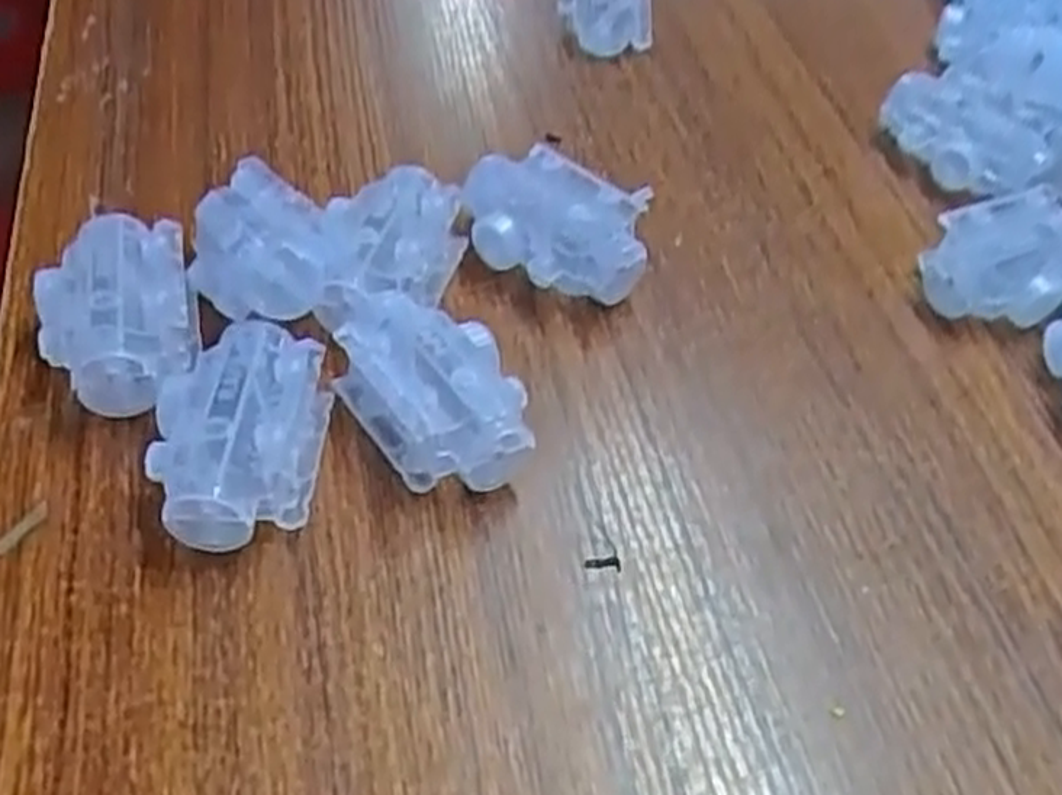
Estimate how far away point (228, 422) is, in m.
0.30
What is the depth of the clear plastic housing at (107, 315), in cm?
34.3
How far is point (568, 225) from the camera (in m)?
0.37
